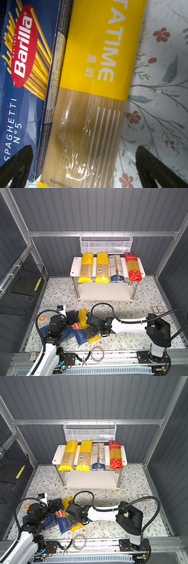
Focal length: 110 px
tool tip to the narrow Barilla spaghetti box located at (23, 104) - 78 millimeters
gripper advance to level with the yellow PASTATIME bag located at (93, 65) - 49 millimeters
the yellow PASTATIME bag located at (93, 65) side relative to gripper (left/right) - right
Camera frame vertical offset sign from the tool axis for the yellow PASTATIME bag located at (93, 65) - up
